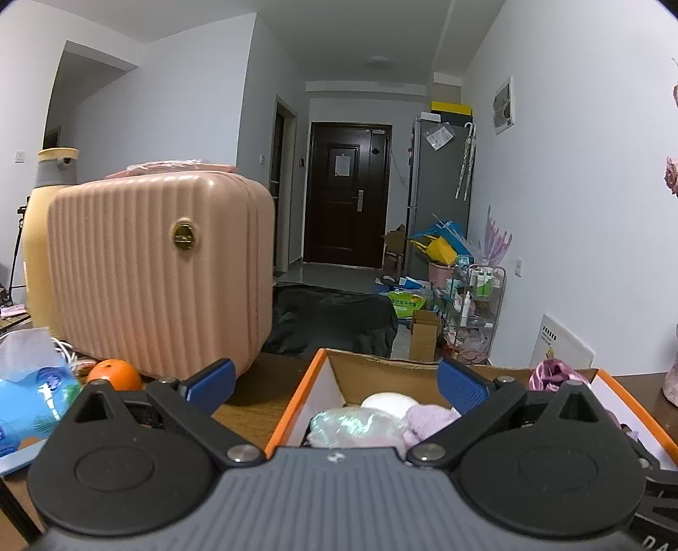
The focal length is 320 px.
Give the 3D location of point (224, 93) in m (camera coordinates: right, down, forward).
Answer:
(-0.966, -1.617, 2.237)

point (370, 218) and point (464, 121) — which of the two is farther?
point (370, 218)

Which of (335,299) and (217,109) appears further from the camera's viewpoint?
(217,109)

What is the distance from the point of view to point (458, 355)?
1.891 metres

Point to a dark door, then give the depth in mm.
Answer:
(345, 193), 4519 mm

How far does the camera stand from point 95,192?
264mm

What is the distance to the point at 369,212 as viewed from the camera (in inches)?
179.12

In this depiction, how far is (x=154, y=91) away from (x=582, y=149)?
334.9cm

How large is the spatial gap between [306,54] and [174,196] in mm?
3817

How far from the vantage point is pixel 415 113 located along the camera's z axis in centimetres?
404.8

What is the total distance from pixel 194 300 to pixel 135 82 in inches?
137.32

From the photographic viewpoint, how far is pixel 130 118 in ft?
7.774

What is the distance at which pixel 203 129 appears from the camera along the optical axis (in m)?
2.332

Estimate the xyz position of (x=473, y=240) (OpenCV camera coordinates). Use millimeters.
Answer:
(1135, -353, 2459)

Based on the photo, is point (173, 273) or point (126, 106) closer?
point (173, 273)

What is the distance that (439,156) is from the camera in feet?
8.469

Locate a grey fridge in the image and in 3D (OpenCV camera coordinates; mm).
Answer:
(440, 190), at (925, -827, 2657)

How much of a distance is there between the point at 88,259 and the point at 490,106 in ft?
8.637

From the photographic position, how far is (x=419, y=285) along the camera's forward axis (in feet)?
8.801
